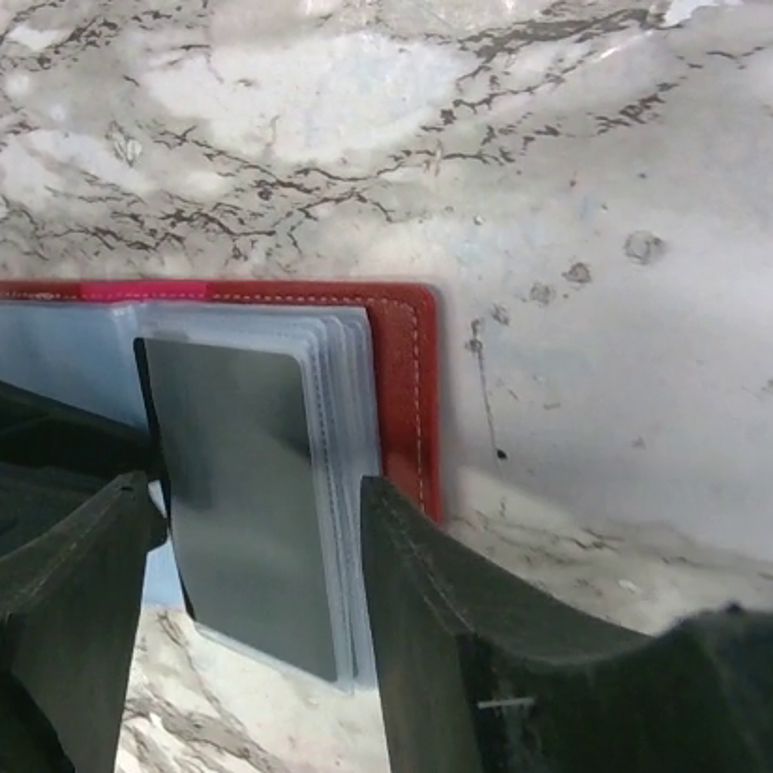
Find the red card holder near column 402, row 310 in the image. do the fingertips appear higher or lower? lower
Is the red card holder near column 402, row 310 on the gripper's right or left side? right
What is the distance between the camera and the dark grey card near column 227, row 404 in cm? 17
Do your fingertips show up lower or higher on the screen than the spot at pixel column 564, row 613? higher
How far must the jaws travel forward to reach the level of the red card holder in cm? 3
